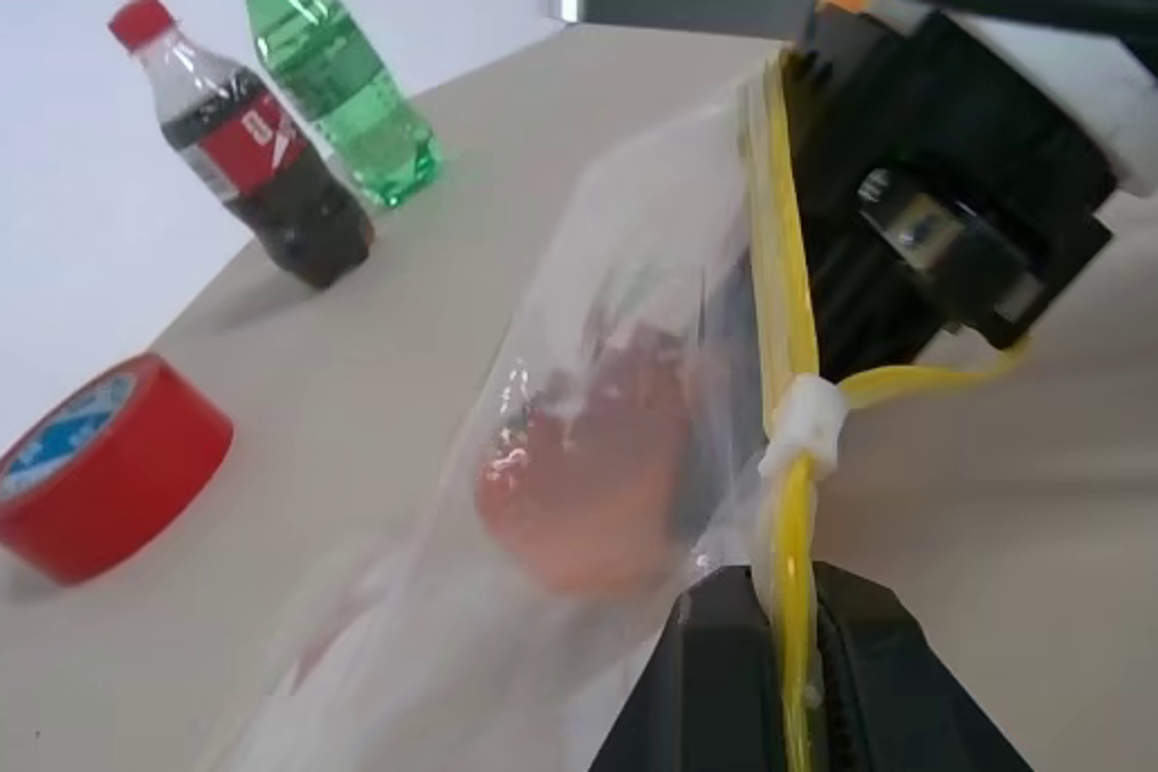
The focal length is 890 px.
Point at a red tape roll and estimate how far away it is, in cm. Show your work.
Position in the image: (108, 470)
Endpoints: (24, 557), (186, 382)
Size in pixels = √((186 - 24)² + (557 - 382)²) = 238 px
True size ≈ 9.8 cm
Distance from the camera = focal length · true size / size in pixels = 890 · 9.8 / 238 = 36.6 cm
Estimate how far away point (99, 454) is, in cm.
35.7
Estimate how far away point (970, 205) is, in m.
0.134
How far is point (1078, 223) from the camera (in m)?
0.137
